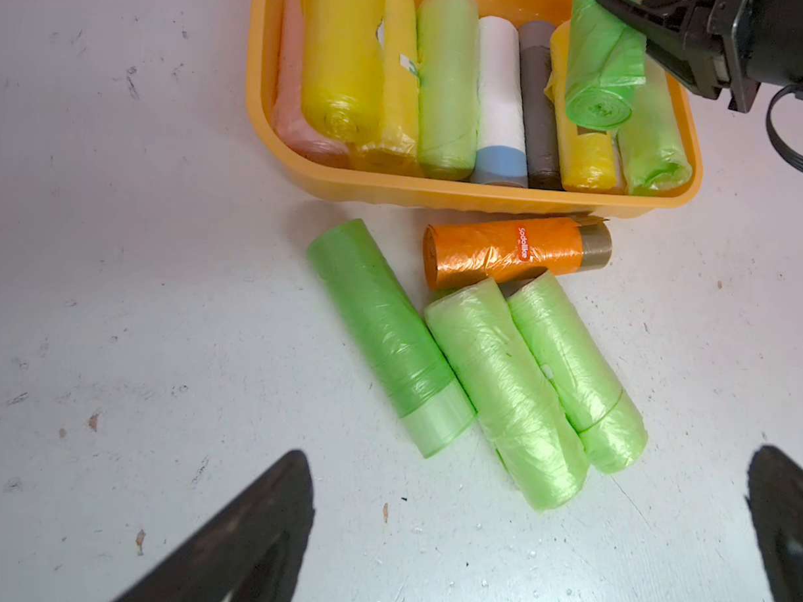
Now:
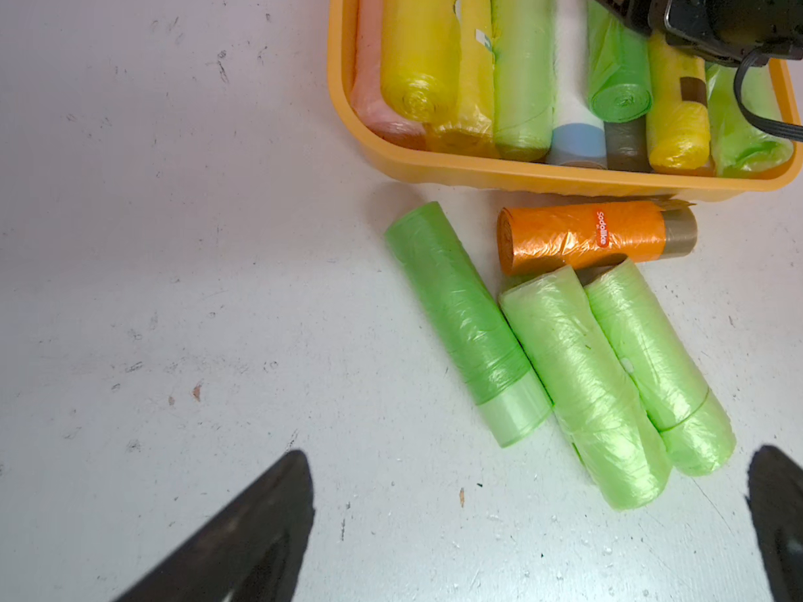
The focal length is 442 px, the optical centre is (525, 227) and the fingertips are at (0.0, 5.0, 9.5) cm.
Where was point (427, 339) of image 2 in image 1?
[349, 356]
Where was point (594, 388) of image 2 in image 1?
[515, 393]
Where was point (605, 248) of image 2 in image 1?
[526, 261]
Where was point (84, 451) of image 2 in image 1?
out of view
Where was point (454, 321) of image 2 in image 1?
[377, 336]
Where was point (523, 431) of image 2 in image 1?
[446, 440]
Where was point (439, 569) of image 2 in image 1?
[361, 588]
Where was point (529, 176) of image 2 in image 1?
[455, 194]
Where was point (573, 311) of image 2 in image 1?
[495, 321]
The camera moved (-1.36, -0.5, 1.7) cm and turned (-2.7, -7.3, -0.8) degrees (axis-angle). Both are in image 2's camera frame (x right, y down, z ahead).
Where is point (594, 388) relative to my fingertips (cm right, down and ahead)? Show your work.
Same point in image 1: (515, 393)
Lens distortion: small
With the camera's turn undone = (515, 393) rotated by (2.7, 7.3, 0.8) degrees = (569, 371)
Disparity in x = 569 - 594 = -25 px
Pixels from centre = 569 - 525 = 44 px
Depth = (focal length * move right - pixels from centre * move ahead) / disparity = (442 * (-1.36) - 44 * 1.7) / (-25) = (-601.12 - 74.8) / (-25) = -675.92 / (-25) = 27.0 cm
Right of the camera ≈ 4.2 cm
Down from the camera ≈ 9.2 cm
From the fingertips = (right, down, depth) - fingertips = (4.2, 9.2, 27.0) - (0.0, 5.0, 9.5) = (4.2, 4.2, 17.5) cm
Between the fingers? no
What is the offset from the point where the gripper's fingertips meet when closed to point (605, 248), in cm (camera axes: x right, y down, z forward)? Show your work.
Same point in image 1: (526, 261)
Lens distortion: small
With the camera's turn undone = (526, 261) rotated by (2.7, 7.3, 0.8) degrees = (582, 241)
Disparity in x = 582 - 605 = -23 px
Pixels from centre = 582 - 525 = 57 px
Depth = (focal length * move right - pixels from centre * move ahead) / disparity = (442 * (-1.36) - 57 * 1.7) / (-23) = (-601.12 - 96.9) / (-23) = -698.02 / (-23) = 30.3 cm
Right of the camera = (x - centre x) * depth / focal length = (605 - 525) * 30.3 / 442 = 5.5 cm
Down from the camera = (y - centre y) * depth / focal length = (248 - 227) * 30.3 / 442 = 1.4 cm
From the fingertips = (right, down, depth) - fingertips = (5.5, 1.4, 30.3) - (0.0, 5.0, 9.5) = (5.5, -3.6, 20.8) cm
Between the fingers? no
